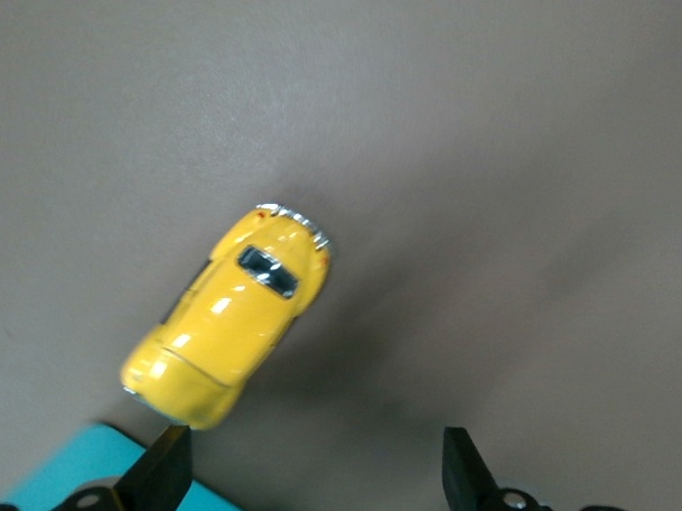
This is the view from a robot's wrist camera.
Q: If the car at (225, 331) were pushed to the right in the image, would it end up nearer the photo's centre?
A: yes
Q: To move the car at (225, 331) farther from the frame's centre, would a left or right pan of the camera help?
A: right
